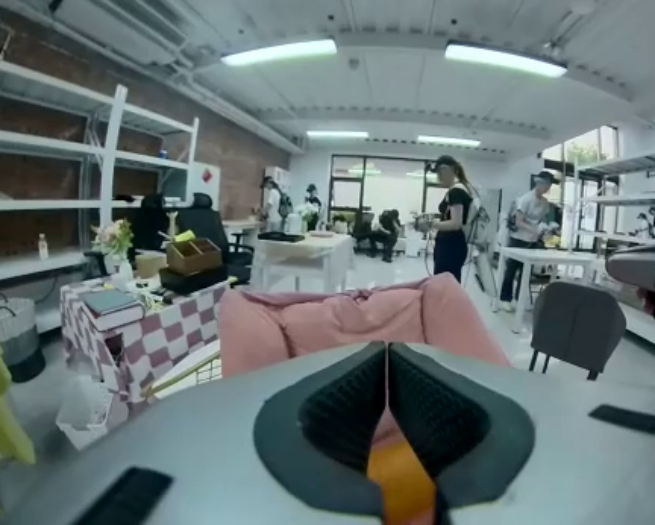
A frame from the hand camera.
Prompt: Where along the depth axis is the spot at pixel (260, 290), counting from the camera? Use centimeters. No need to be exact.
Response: 177 centimeters

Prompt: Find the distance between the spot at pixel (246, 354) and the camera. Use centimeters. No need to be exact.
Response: 40 centimeters

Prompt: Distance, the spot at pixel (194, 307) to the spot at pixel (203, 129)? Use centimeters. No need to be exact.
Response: 319 centimeters

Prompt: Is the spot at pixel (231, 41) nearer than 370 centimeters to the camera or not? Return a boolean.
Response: true

